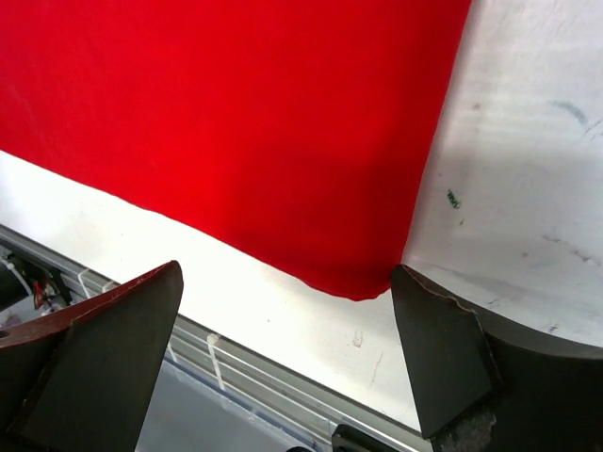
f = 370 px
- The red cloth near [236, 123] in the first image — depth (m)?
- 0.162 meters
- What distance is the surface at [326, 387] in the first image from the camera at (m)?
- 0.253 meters
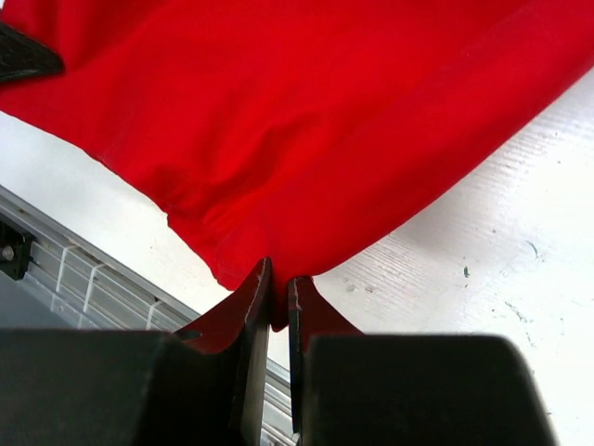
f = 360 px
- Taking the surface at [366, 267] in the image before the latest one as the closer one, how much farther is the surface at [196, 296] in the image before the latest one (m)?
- 0.121 meters
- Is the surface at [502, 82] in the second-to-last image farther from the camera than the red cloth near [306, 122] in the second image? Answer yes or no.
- No
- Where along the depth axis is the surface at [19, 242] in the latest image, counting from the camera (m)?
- 0.461 meters
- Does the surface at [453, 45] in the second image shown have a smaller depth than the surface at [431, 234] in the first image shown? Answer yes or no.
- No
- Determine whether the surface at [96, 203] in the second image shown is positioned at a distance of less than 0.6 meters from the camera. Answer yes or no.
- Yes
